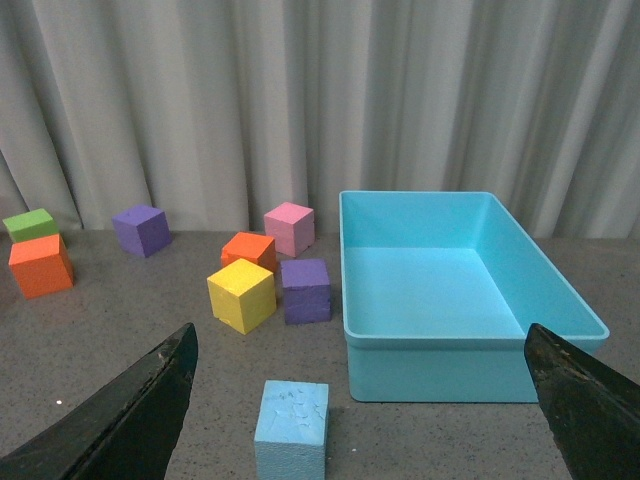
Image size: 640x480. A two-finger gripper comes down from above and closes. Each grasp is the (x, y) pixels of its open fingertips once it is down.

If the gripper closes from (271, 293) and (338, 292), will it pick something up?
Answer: No

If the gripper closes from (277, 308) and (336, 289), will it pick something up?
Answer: Yes

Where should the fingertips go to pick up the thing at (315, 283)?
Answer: [[277, 281], [333, 304]]

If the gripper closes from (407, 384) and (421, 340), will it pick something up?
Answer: Yes

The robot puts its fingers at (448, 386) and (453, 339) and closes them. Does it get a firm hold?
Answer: Yes

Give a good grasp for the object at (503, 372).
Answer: [[327, 334], [361, 333]]

